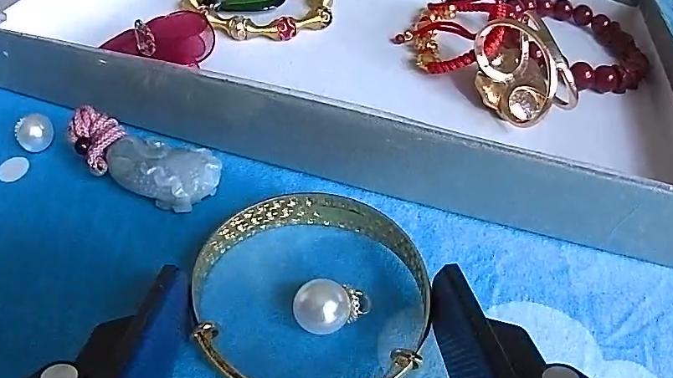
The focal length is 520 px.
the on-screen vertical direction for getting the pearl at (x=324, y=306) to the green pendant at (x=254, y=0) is up
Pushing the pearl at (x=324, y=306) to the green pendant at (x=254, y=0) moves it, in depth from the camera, farther
